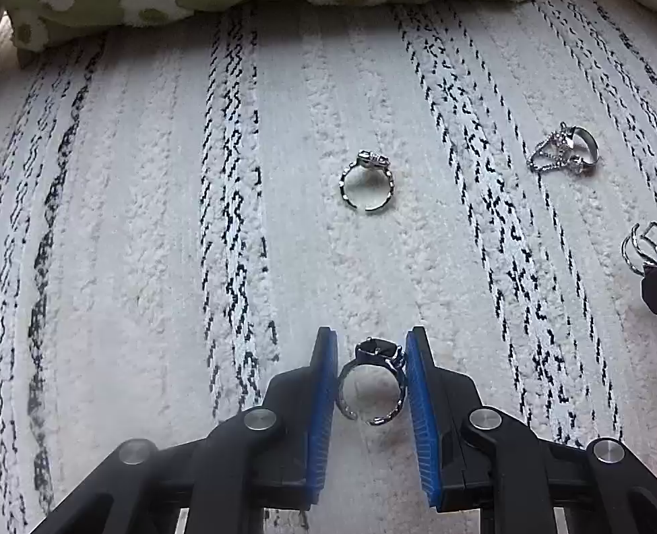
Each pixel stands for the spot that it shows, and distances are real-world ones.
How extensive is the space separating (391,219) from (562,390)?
9.4 cm

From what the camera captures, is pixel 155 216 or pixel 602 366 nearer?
pixel 602 366

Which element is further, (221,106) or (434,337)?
(221,106)

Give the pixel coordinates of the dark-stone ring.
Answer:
(372, 386)

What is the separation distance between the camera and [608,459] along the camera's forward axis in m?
0.060

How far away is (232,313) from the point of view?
0.492 feet

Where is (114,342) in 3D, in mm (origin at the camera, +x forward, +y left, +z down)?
(147, 85, 31)

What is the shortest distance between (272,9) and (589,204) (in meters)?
0.210

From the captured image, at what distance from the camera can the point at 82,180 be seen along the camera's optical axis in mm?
177

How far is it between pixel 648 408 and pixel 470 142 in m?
0.141

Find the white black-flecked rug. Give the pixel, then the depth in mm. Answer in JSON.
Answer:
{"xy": [110, 261], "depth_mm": 160}

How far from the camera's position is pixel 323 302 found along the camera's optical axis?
0.489ft

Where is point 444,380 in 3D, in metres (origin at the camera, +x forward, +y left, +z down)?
(0.094, -0.027, 0.028)

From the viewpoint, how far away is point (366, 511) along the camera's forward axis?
12.1 centimetres

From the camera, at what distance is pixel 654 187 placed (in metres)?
0.159

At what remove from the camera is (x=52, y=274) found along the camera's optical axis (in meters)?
0.160

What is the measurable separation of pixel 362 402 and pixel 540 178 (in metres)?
0.121

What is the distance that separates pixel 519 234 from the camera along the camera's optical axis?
15.4cm

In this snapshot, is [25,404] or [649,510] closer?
[649,510]
